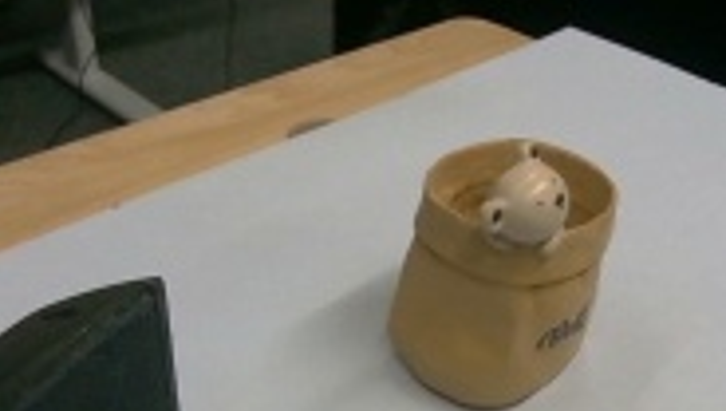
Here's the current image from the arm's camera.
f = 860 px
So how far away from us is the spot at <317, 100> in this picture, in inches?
23.1 inches from the camera.

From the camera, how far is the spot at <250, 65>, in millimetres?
2058 millimetres or so.

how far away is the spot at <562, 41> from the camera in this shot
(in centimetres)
That's 66.0 centimetres.

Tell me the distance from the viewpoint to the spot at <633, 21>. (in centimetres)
132.0 centimetres, roughly.

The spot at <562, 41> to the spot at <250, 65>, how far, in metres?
About 1.466 metres.

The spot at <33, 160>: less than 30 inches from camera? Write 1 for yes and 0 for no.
1

